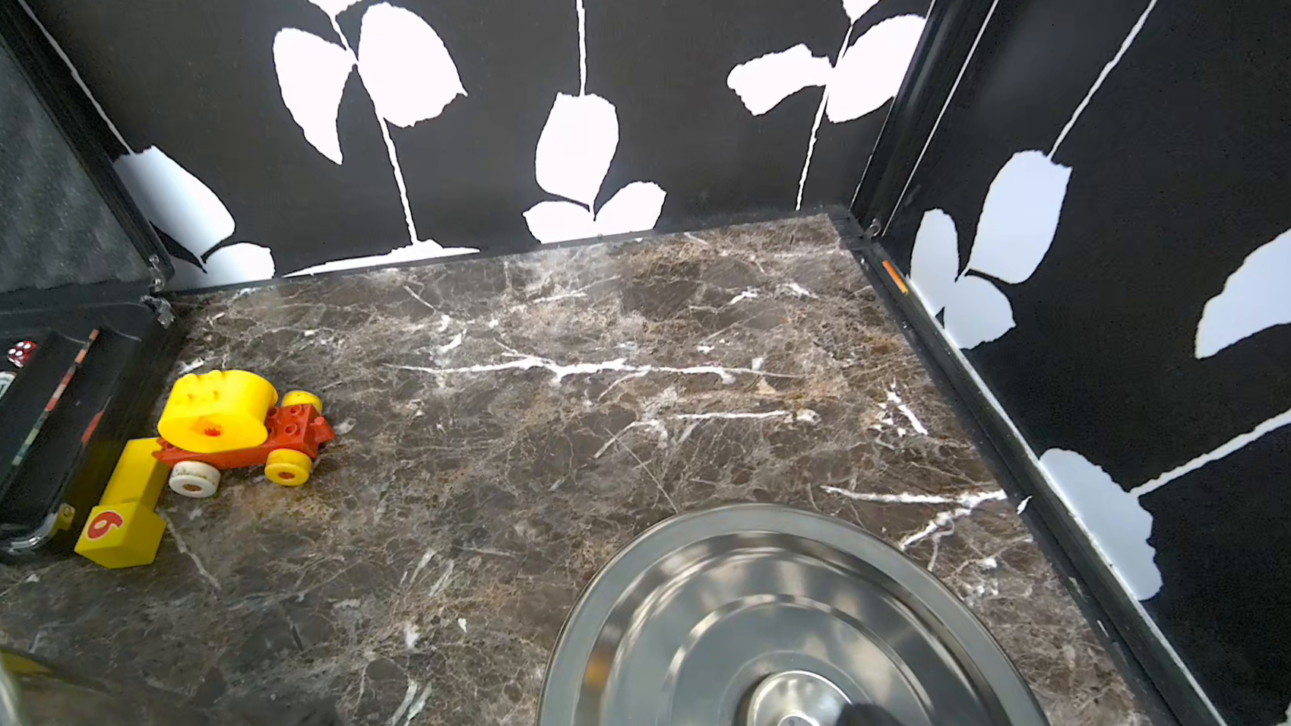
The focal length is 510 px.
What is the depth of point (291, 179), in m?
0.45
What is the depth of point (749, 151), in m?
0.49
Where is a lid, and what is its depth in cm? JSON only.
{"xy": [757, 618], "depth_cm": 28.5}
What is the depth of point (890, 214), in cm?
53.4
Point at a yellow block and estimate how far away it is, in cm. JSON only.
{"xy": [215, 412], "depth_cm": 31.9}
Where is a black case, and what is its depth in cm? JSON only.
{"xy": [7, 241], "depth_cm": 39.6}
